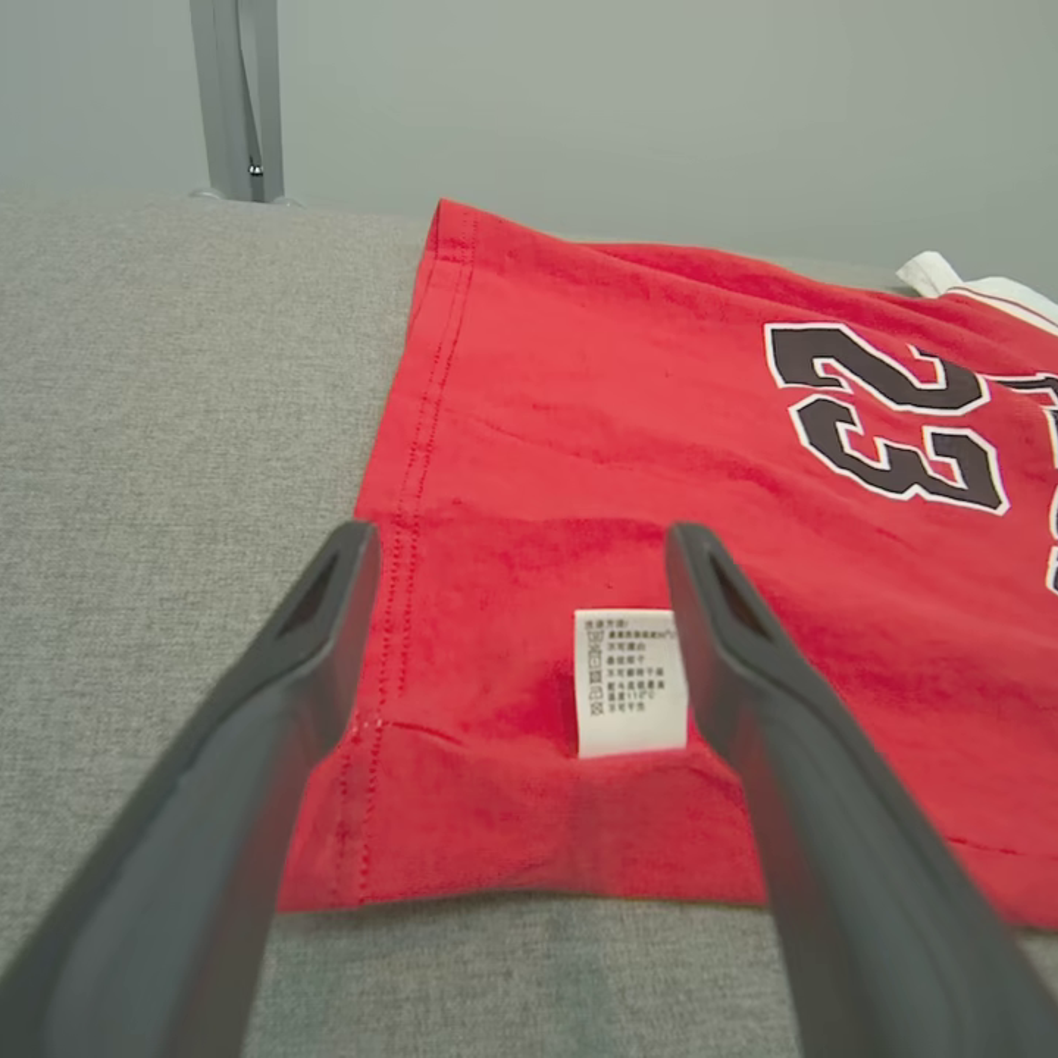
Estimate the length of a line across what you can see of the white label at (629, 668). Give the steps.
Actual span ≈ 3.0 cm
Edge pixels: (627, 610), (634, 753)
Span in pixels = √((634 - 627)² + (753 - 610)²) = 143 px
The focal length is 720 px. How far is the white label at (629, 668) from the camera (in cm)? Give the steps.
Depth = focal length × actual span / span in pixels = 720 × 3.0 / 143 = 15.1 cm
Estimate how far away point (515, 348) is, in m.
0.264
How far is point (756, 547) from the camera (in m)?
0.201
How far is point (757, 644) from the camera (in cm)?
8.0
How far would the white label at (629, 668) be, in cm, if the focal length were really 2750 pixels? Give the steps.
Depth = focal length × actual span / span in pixels = 2750 × 3.0 / 143 = 57.7 cm
